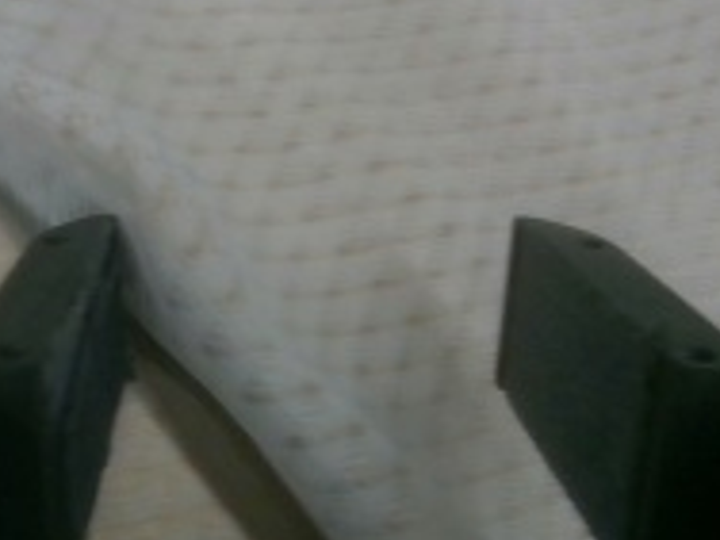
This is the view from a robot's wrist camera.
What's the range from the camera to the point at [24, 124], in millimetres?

~93 millimetres

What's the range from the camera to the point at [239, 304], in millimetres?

~95 millimetres

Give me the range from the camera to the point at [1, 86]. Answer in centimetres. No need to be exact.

~9 centimetres

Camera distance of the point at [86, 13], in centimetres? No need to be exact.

~11 centimetres

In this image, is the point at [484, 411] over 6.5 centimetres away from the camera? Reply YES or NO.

YES

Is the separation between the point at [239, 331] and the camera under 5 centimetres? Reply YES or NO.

NO

